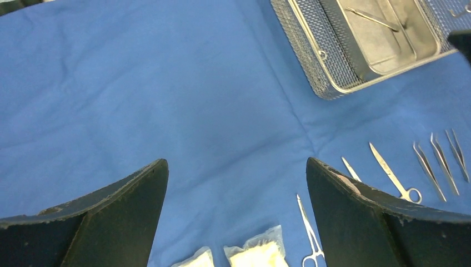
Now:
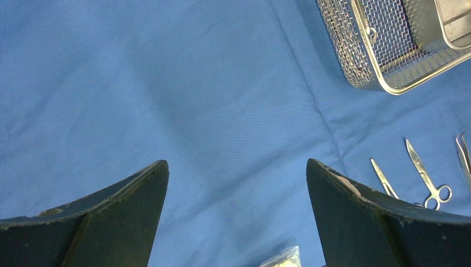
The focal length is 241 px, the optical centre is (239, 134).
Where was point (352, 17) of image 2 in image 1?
[307, 42]
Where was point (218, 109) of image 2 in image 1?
[218, 106]
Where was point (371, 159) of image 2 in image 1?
[342, 157]
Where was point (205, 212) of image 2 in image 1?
[202, 186]
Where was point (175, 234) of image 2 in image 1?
[175, 204]
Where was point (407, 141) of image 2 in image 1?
[371, 145]
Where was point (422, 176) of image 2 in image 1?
[390, 177]
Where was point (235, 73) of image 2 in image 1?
[232, 83]
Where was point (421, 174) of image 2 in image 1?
[389, 175]
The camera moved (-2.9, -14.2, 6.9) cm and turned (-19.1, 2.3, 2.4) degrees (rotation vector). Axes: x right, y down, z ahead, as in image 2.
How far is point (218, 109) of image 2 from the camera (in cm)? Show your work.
Same point in image 1: (218, 106)
Lens distortion: small
With the camera's turn undone = (218, 106) rotated by (19.1, -2.3, -2.4) degrees = (202, 19)
Disparity in y = 19 - 109 = -90 px
Pixels from centre = 19 - 134 = -115 px
Depth = (focal length * move down - pixels from centre * move ahead) / disparity = (241 * (-14.2) - (-115) * 6.9) / (-90) = (-3422.2 - (-793.5)) / (-90) = -2628.7 / (-90) = 29.2 cm
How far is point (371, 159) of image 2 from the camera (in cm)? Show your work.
Same point in image 1: (342, 157)
Lens distortion: small
With the camera's turn undone = (342, 157) rotated by (19.1, -2.3, -2.4) degrees = (332, 72)
Disparity in y = 72 - 159 = -87 px
Pixels from centre = 72 - 134 = -62 px
Depth = (focal length * move down - pixels from centre * move ahead) / disparity = (241 * (-14.2) - (-62) * 6.9) / (-87) = (-3422.2 - (-427.8)) / (-87) = -2994.4 / (-87) = 34.4 cm
